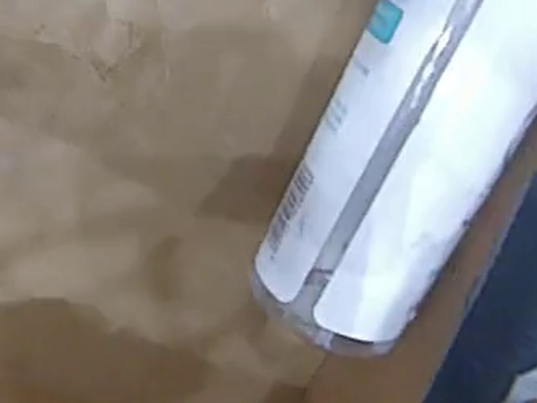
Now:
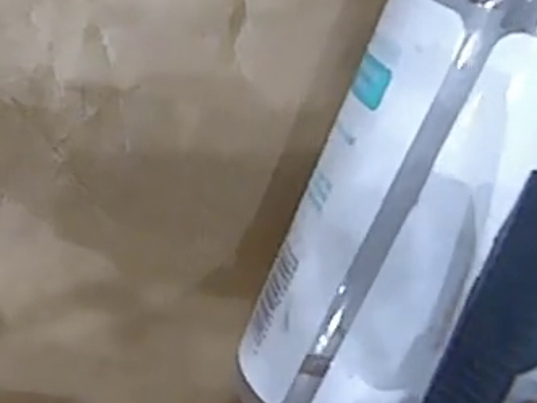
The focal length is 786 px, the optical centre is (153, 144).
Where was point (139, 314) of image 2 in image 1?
[166, 230]
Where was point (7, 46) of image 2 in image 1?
out of view
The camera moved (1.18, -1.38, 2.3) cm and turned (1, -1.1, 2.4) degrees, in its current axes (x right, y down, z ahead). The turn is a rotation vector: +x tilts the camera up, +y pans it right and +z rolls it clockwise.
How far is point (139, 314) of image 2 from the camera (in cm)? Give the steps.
In image 1: (166, 230)
Lens distortion: small
Without the rotation = (166, 230) rotated by (-1, 1.1, -2.4) degrees = (185, 243)
Parallax in y = 243 - 314 = -71 px
Pixels from centre = 243 - 144 = 99 px
Depth = (focal length * move down - pixels from centre * move ahead) / parallax = (786 * (-1.38) - 99 * 2.3) / (-71) = (-1084.68 - 227.7) / (-71) = -1312.38 / (-71) = 18.5 cm
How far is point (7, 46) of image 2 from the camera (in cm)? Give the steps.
In image 1: out of view, so can't triangulate
Depth ~ 16.0 cm
